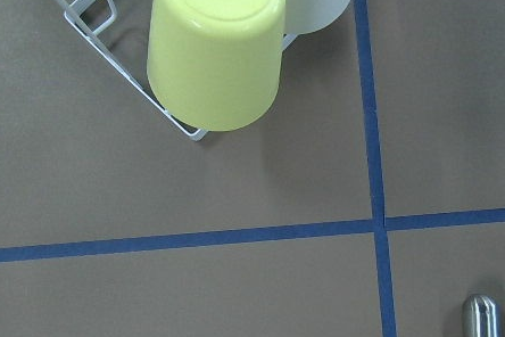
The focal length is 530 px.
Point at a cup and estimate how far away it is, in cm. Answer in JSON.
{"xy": [216, 25], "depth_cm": 23.0}
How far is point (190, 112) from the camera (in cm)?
28.5
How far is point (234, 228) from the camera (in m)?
0.383
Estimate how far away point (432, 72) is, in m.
0.390
